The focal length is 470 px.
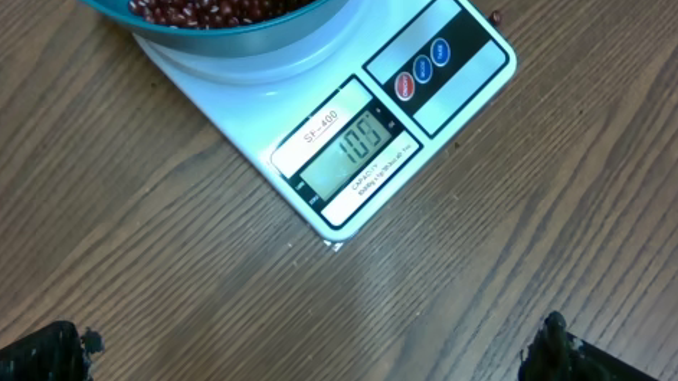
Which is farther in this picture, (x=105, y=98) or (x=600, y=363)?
(x=105, y=98)

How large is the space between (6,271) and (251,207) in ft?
0.467

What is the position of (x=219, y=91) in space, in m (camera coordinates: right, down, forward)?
(-0.065, -0.054, 0.251)

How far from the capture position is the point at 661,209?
277 millimetres

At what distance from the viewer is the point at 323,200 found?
0.821 feet

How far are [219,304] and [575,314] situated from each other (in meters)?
0.197

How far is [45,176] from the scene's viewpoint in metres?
0.261

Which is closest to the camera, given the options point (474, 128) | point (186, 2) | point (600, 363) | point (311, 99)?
point (600, 363)

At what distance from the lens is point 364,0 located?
0.249m

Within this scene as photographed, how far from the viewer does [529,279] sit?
0.268 metres

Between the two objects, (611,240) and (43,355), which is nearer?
(43,355)

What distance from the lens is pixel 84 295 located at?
0.253m

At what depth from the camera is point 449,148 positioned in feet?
0.905

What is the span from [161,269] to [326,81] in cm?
13.9

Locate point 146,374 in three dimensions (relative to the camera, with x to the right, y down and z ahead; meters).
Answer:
(-0.105, 0.100, 0.249)

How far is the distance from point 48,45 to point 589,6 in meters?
0.333

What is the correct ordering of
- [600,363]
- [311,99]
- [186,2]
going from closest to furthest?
[600,363], [186,2], [311,99]

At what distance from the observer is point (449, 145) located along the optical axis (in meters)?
0.276

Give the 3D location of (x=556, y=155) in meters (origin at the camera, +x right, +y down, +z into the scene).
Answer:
(0.126, -0.020, 0.278)

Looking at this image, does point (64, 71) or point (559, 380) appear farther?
point (64, 71)

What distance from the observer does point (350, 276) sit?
0.262 metres

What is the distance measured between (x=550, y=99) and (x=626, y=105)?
0.151 ft

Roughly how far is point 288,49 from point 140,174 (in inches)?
4.42
